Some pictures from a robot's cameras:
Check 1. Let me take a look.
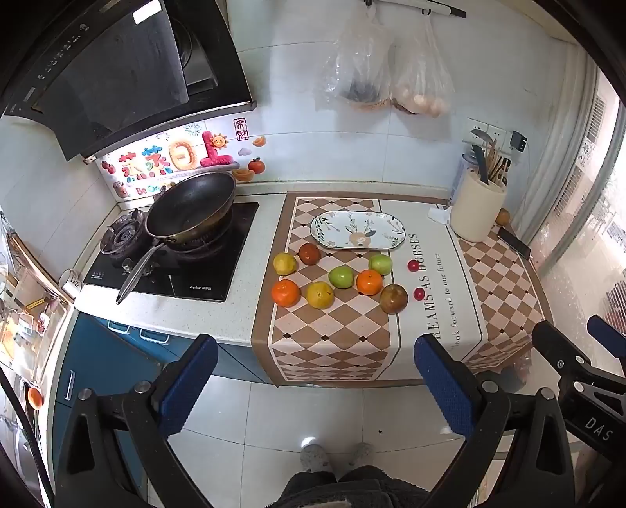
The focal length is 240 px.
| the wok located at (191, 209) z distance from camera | 72 cm |
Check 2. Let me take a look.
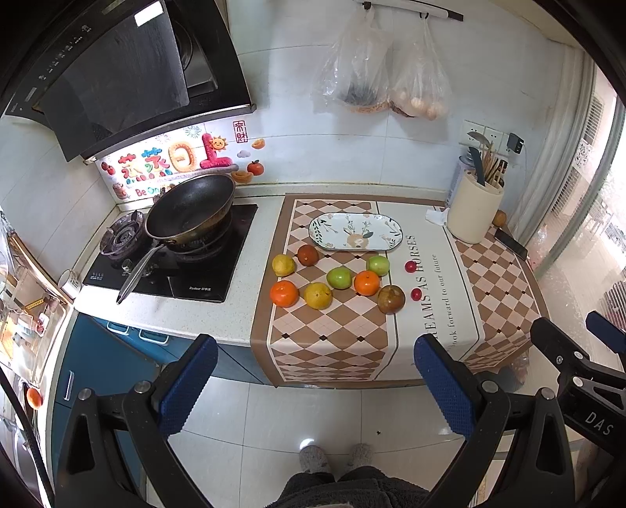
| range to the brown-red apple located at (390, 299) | 52 cm |
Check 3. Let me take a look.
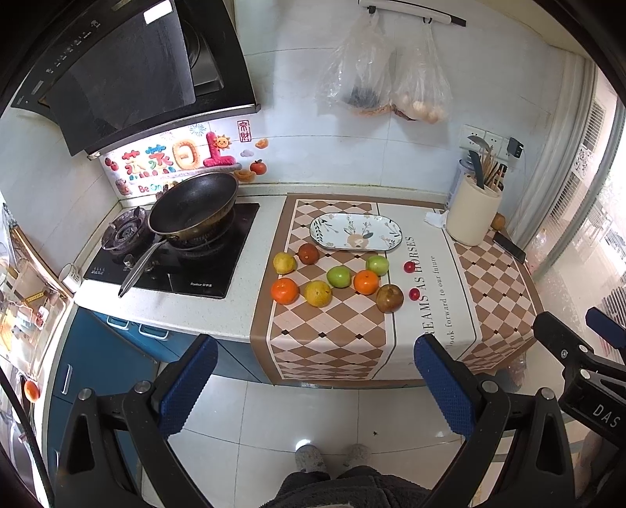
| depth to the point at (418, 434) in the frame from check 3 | 94 cm |
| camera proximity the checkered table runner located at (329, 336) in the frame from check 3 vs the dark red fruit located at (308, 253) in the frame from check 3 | The checkered table runner |
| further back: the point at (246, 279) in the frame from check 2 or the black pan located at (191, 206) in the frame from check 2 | The black pan located at (191, 206) in the frame from check 2 |
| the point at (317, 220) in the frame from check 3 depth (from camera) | 74 cm |
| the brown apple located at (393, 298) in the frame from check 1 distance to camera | 51 cm |
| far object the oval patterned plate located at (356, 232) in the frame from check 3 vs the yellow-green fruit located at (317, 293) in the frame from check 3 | The oval patterned plate |
